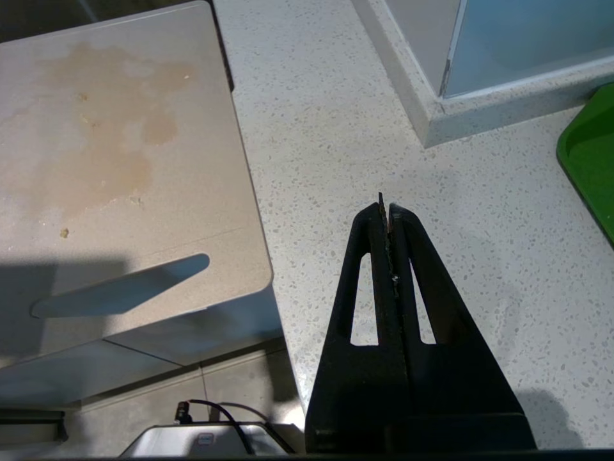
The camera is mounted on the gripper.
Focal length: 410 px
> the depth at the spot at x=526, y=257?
32.9 cm.
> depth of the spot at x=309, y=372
31.1 cm.
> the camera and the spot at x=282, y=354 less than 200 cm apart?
Yes.
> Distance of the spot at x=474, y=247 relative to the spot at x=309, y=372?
17.0 cm.
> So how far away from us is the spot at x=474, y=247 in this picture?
33.9 cm.
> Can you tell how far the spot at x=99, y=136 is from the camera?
43.1 cm.
